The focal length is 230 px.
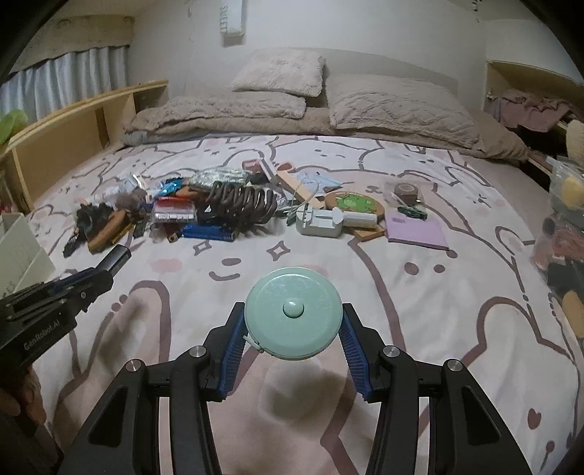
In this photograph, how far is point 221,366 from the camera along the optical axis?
0.071 metres

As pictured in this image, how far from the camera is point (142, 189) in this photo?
14.71 inches

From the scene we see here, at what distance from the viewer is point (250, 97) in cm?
74.2

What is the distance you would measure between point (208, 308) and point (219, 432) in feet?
0.386

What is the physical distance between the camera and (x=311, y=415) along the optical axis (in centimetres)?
12.9

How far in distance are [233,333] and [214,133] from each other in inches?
33.88

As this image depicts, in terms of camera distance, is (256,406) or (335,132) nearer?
(256,406)

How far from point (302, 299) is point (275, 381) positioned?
0.087 meters

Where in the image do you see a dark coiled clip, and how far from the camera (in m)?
(241,201), 0.280 m

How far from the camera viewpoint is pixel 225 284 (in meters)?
0.226

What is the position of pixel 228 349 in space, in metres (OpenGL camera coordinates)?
(-0.025, -0.038, -0.079)

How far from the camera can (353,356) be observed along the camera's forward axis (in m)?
0.086

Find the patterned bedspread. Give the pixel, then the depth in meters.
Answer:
(420, 322), 0.185 meters

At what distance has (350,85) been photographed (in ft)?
2.451

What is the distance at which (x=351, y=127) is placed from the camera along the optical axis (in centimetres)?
70.3

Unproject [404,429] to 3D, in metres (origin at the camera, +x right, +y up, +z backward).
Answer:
(0.030, -0.048, -0.041)

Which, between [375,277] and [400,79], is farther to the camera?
[400,79]

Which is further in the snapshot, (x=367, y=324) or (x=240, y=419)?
(x=367, y=324)

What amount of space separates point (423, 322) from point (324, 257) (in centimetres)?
13.2
